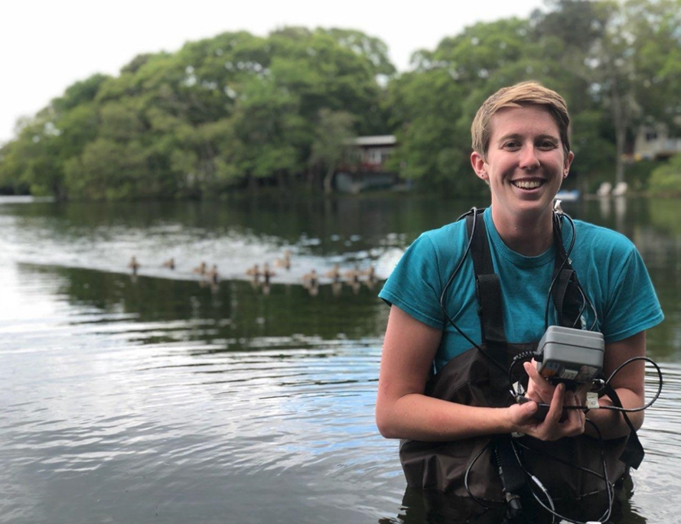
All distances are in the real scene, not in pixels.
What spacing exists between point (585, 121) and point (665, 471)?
64201mm

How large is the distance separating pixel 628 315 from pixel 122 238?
3385 cm

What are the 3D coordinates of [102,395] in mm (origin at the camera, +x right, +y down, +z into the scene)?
(-1952, 1094, 6941)

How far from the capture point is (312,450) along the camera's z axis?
17.1ft

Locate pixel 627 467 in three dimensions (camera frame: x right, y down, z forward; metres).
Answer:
(1.23, 0.87, 3.60)

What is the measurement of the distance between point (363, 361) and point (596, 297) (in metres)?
5.20

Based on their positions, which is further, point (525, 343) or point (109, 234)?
point (109, 234)

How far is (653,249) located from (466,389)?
22231 mm

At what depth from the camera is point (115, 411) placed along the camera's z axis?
20.8 ft

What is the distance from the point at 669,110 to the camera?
69562mm

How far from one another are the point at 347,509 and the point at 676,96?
69.9 meters

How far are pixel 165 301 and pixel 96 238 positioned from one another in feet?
70.9

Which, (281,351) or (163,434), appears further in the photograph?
(281,351)

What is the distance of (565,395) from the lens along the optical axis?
9.34 feet

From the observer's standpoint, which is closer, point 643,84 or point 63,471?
point 63,471

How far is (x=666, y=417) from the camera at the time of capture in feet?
19.4

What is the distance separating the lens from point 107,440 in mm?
5562

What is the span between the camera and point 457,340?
338 cm

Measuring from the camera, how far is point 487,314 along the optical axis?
3266 mm

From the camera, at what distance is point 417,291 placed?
10.8 feet

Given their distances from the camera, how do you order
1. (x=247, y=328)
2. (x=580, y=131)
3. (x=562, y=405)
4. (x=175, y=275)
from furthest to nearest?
1. (x=580, y=131)
2. (x=175, y=275)
3. (x=247, y=328)
4. (x=562, y=405)

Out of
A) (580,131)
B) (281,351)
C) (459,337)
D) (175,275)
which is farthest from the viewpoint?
(580,131)

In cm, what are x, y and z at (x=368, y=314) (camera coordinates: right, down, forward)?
(43, 81, 1298)
